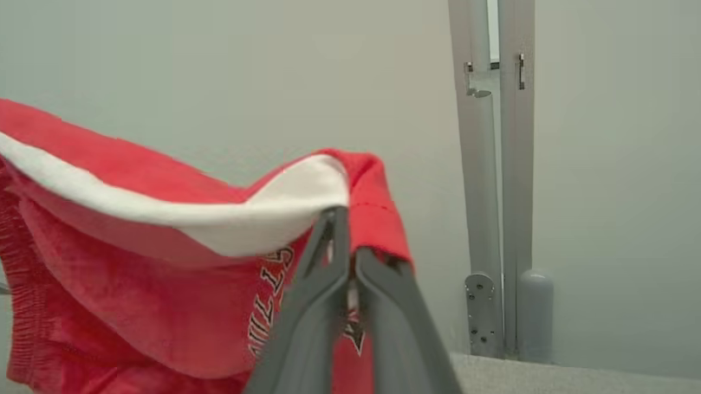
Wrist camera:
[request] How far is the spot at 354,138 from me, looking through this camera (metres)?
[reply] ~0.518 metres
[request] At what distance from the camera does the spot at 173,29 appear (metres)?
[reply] ~0.532 metres
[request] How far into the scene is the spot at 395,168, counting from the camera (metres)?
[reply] ~0.519 metres
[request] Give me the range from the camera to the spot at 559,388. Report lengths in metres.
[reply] ~0.270 metres
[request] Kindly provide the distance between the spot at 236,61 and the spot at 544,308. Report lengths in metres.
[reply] ~0.492 metres
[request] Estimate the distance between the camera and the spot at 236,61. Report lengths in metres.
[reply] ~0.523 metres
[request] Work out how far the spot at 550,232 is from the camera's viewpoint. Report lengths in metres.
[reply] ~0.496 metres
